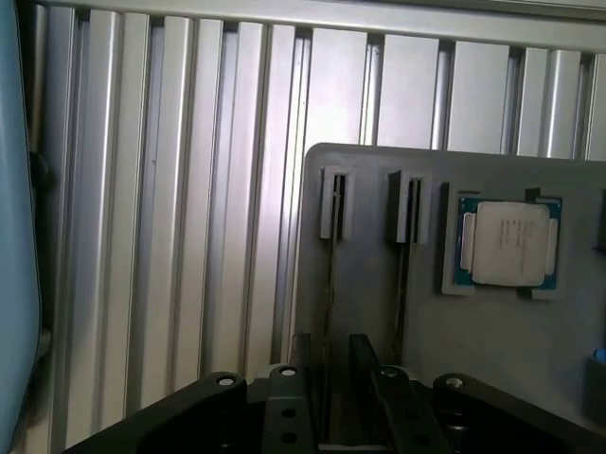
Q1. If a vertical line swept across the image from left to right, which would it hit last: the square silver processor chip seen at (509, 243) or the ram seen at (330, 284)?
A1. the square silver processor chip

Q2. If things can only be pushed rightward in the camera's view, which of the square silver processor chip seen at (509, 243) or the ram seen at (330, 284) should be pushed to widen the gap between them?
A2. the square silver processor chip

